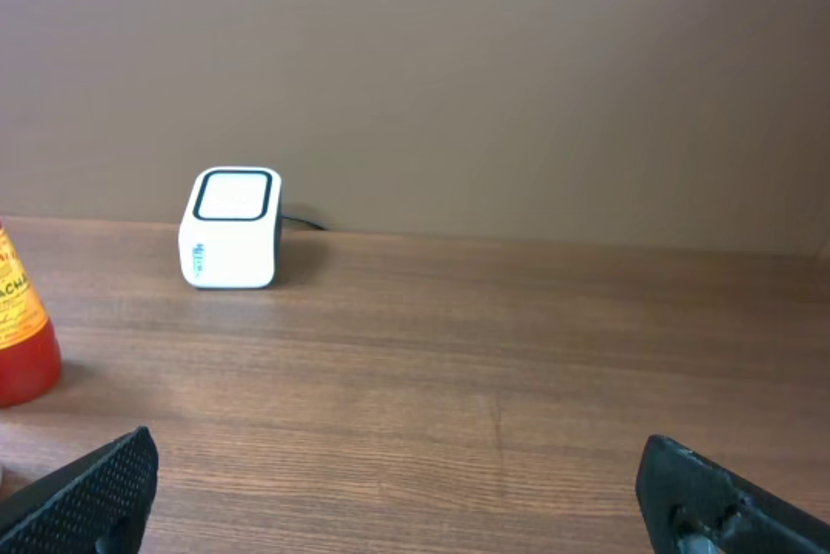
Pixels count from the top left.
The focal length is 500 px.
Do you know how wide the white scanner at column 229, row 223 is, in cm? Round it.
My estimate is 9 cm.
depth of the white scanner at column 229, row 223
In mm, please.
Around 480 mm.
